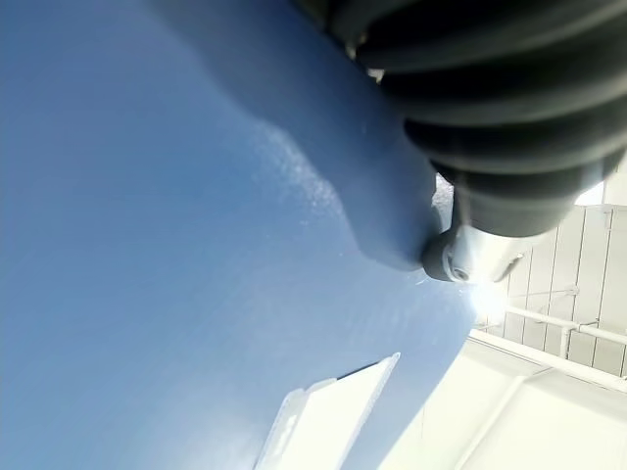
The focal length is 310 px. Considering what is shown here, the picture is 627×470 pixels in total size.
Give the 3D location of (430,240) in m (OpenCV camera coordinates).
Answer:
(0.037, -0.004, 0.105)

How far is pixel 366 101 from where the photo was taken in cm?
7.0

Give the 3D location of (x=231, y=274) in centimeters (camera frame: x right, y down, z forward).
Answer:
(-2.1, 0.5, 7.2)

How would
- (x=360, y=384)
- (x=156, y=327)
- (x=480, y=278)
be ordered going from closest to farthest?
1. (x=156, y=327)
2. (x=480, y=278)
3. (x=360, y=384)

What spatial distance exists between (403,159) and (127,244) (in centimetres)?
6.7

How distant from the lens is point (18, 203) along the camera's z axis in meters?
0.047

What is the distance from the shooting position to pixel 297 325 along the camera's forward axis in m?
0.093

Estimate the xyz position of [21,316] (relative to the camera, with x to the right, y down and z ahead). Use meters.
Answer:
(-0.052, 0.011, 0.053)

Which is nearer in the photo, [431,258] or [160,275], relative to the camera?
[160,275]

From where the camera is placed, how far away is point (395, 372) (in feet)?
0.446

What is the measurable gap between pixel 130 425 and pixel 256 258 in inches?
1.98

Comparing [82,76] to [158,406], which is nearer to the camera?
[82,76]

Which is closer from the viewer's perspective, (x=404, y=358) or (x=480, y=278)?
(x=480, y=278)

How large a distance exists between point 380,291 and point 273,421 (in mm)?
58

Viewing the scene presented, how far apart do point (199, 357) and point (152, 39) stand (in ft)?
0.218

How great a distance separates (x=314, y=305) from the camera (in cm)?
9.3

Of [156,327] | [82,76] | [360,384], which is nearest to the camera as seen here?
[82,76]

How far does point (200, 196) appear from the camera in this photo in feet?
0.200

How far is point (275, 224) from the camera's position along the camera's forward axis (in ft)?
0.239

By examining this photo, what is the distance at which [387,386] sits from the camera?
0.450ft

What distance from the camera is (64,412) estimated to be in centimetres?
6.4

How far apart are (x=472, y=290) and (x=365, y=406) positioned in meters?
0.069

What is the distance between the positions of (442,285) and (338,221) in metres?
0.061
